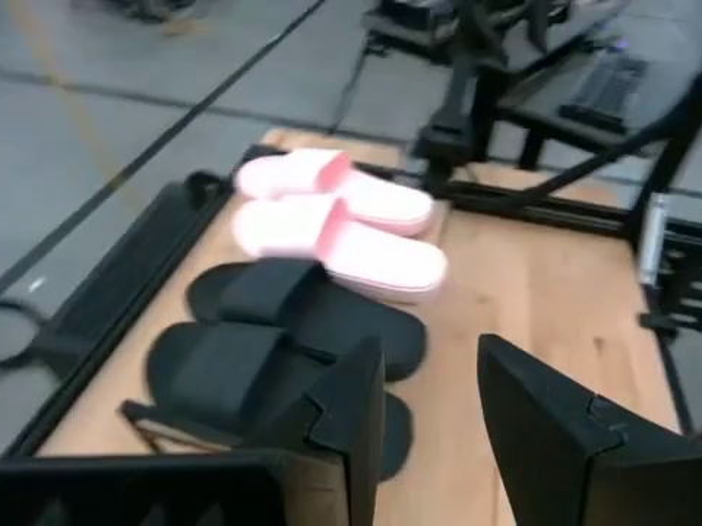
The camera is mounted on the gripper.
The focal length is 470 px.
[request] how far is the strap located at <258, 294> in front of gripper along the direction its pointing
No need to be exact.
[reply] Close to 29 cm.
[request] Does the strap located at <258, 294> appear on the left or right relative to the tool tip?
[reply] My answer: left.
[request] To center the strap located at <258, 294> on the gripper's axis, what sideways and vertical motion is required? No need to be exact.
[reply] Move 13 cm left and 11 cm down.
